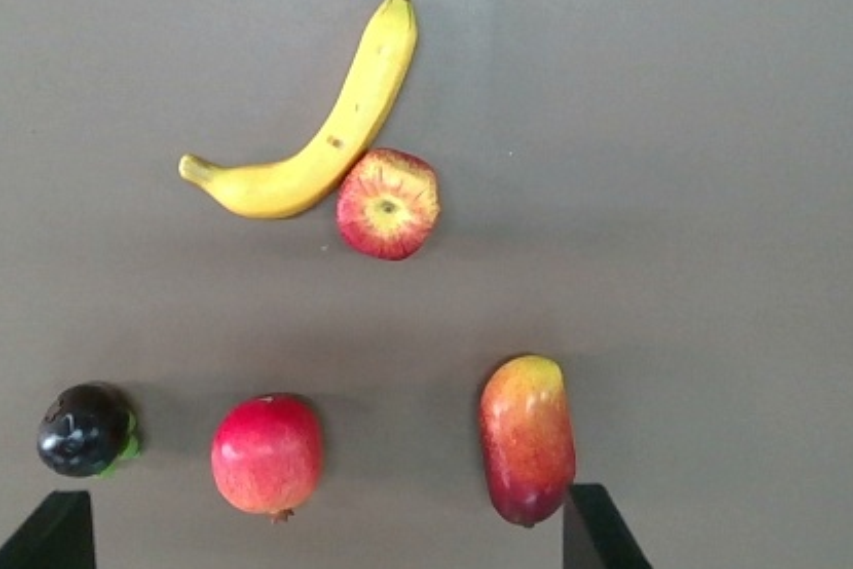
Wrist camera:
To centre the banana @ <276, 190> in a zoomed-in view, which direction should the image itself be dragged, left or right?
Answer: right
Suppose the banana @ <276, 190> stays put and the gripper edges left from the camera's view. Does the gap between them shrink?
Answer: yes
